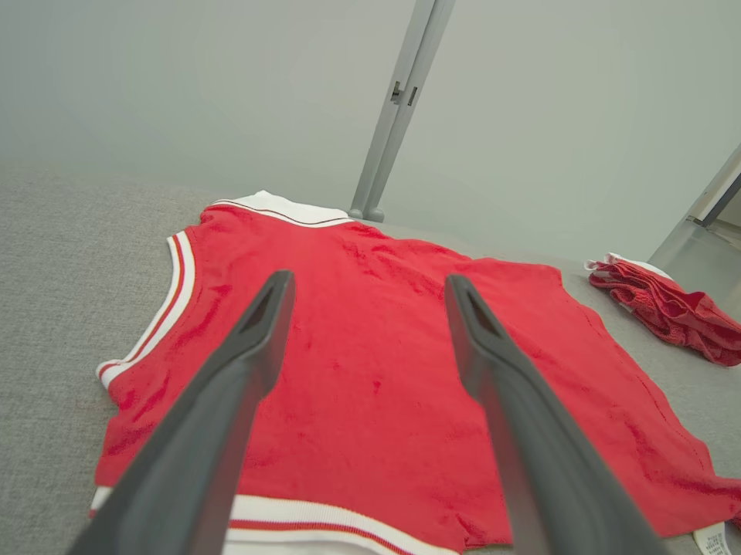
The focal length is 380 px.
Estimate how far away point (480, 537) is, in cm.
18.0
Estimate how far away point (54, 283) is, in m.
0.228
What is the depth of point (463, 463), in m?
0.211
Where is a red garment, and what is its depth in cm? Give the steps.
Pixel: (682, 315)
Opposite edges: (662, 339), (684, 290)
Size in the image = sqrt((684 - 662)**2 + (339 - 290)**2) = 54 px
Actual size ~ 6.0 cm
Distance = focal length * actual size / size in the image = 380 * 6.0 / 54 = 42.2 cm
